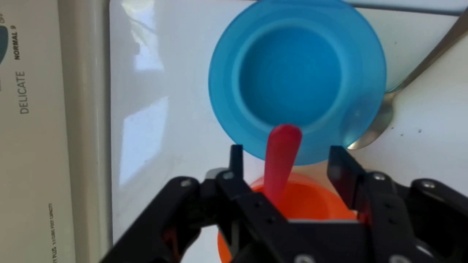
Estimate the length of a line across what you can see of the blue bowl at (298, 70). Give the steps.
Real size ≈ 12.9 cm
Opposite edges: (208, 82), (385, 82)
Size in pixels = 385 − 208 = 177 px
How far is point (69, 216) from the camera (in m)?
0.26
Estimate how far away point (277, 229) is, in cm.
8.2
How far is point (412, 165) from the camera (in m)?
0.23
